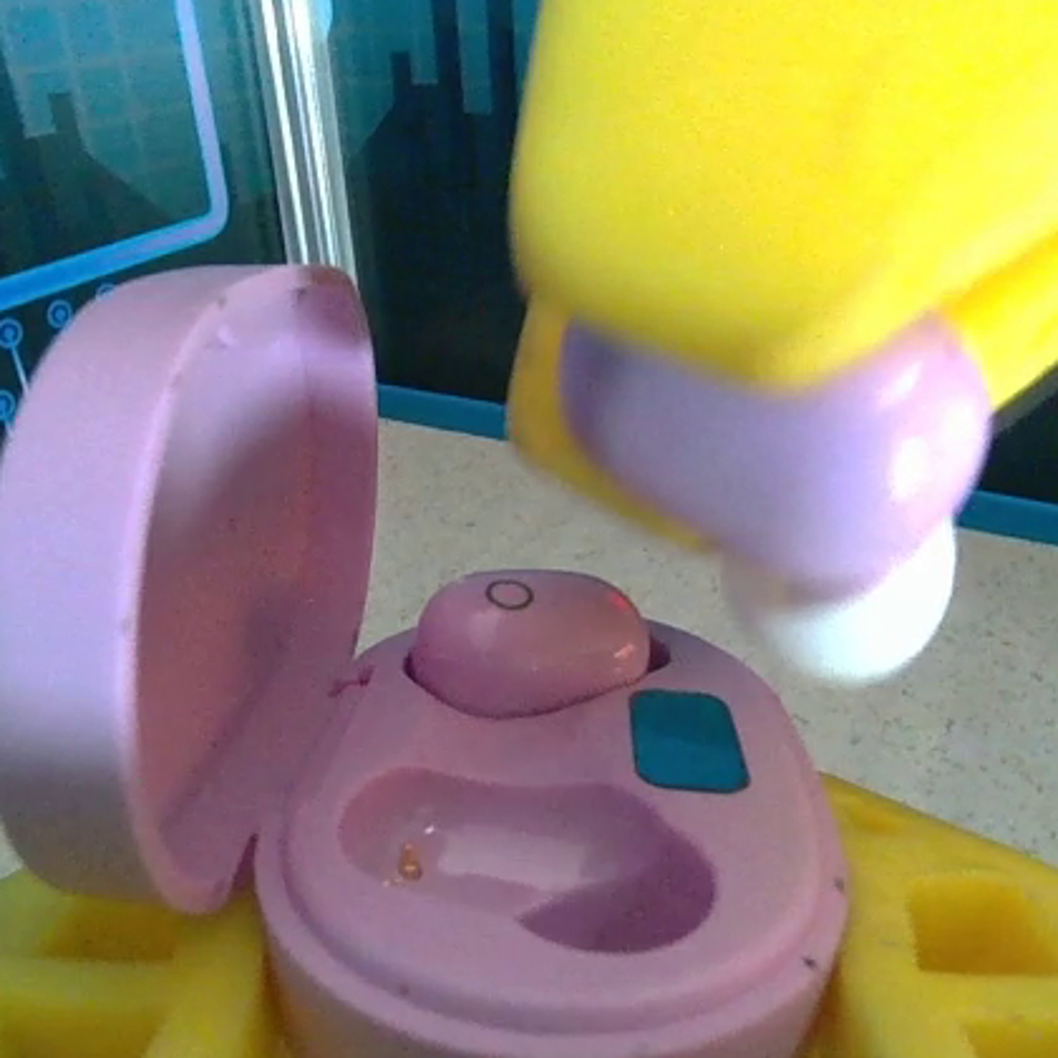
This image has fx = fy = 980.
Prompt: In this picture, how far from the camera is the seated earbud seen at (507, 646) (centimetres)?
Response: 7.9

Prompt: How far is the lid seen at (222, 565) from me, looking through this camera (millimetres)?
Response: 72

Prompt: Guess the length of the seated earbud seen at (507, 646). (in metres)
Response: 0.020

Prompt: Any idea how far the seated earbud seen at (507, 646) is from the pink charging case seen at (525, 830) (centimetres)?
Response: 1.7

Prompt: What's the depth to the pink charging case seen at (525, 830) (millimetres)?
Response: 66

